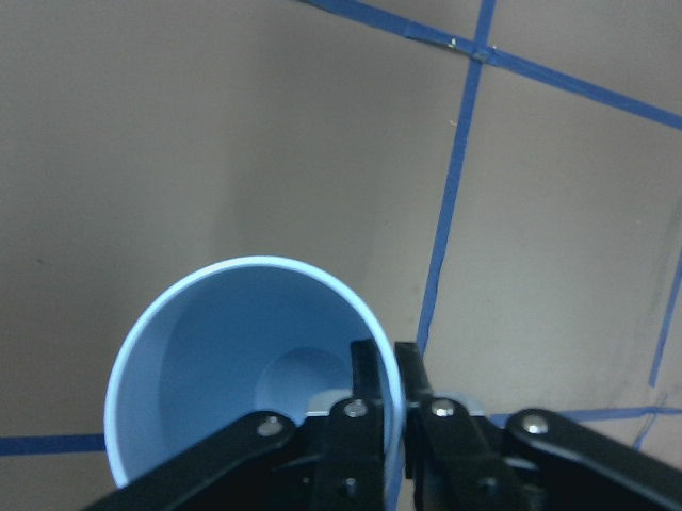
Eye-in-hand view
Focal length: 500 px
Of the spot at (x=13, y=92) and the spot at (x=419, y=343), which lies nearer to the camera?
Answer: For the spot at (x=13, y=92) versus the spot at (x=419, y=343), closer to the camera is the spot at (x=13, y=92).
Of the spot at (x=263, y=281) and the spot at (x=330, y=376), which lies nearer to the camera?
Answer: For the spot at (x=263, y=281) versus the spot at (x=330, y=376), closer to the camera is the spot at (x=263, y=281).
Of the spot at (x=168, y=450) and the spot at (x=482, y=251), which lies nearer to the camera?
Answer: For the spot at (x=168, y=450) versus the spot at (x=482, y=251), closer to the camera is the spot at (x=168, y=450).
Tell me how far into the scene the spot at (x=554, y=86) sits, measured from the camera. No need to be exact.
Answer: Judging by eye, the spot at (x=554, y=86) is 13 inches from the camera.
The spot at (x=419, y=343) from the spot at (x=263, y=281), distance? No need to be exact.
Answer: The vector from the spot at (x=419, y=343) to the spot at (x=263, y=281) has a length of 7 inches.
